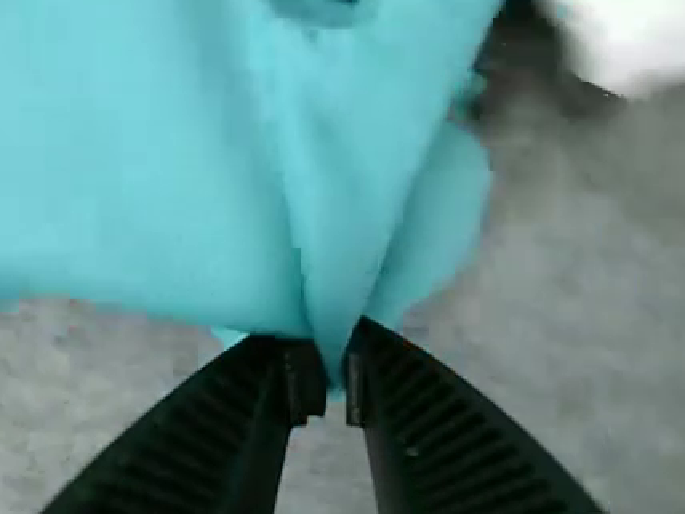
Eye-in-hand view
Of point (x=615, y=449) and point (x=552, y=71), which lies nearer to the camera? point (x=552, y=71)
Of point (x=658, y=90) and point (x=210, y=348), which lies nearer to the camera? point (x=658, y=90)
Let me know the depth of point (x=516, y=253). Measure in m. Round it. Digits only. 0.22
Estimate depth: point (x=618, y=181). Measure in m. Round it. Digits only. 0.21
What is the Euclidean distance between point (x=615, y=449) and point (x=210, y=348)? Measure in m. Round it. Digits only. 0.14
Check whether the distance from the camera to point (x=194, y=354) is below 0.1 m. no
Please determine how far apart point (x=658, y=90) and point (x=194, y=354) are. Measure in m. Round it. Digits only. 0.16
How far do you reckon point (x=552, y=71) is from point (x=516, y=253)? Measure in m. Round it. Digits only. 0.06
